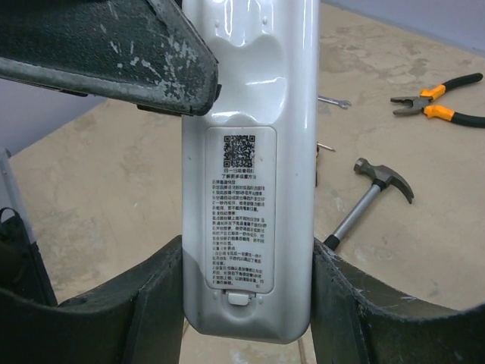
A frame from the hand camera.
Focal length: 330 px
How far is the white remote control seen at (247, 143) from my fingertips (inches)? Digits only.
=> 2.2
